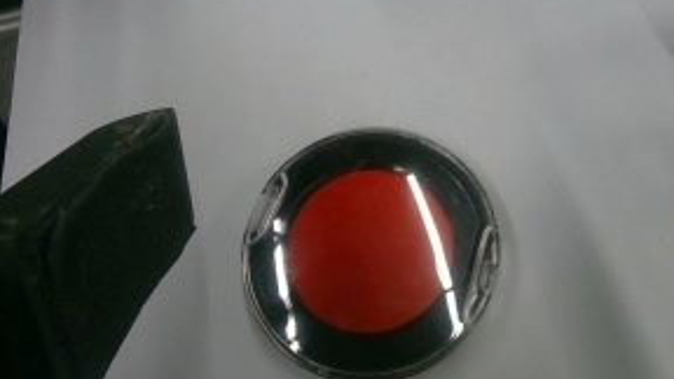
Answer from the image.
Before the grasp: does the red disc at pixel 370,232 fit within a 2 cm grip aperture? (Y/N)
N
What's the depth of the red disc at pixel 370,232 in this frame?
4.8 in
